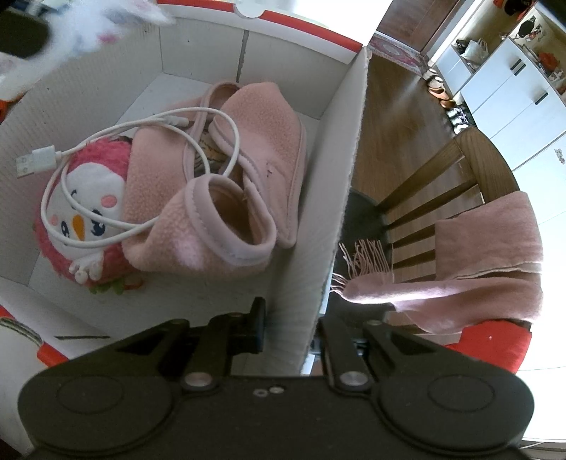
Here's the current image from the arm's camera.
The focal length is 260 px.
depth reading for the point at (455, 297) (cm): 34.3
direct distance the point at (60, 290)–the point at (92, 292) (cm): 3.7
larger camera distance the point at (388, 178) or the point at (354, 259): point at (388, 178)
